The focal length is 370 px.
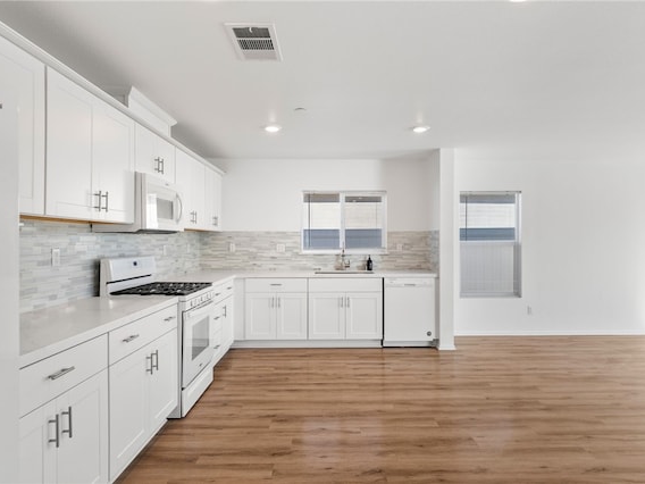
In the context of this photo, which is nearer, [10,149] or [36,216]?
[10,149]

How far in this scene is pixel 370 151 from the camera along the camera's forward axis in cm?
465

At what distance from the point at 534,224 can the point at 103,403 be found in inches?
211

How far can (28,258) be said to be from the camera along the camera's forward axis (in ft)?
7.13

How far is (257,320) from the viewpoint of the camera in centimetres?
457

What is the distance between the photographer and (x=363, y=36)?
2.01m

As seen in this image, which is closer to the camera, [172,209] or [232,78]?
[232,78]

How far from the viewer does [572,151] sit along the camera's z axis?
4.59 meters

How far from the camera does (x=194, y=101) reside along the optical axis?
9.80ft

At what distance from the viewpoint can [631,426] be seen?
262 centimetres

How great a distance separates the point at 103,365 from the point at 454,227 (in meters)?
4.54

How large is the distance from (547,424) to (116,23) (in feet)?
12.2

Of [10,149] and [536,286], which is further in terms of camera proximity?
[536,286]

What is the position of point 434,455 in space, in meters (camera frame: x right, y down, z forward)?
(0.70, 1.33, 2.28)

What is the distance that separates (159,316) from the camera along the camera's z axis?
8.05 ft

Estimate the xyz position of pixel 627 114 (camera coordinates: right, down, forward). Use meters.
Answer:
(2.70, -1.13, 3.20)

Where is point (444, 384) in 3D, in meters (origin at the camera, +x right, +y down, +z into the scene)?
(1.14, 1.33, 3.41)

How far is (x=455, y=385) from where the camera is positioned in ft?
11.1

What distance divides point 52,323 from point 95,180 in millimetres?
859

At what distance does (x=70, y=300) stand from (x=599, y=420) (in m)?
3.88

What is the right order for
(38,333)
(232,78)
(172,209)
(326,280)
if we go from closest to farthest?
(38,333) < (232,78) < (172,209) < (326,280)

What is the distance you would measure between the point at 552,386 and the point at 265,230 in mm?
3754

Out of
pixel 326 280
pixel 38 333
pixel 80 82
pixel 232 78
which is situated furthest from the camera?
pixel 326 280
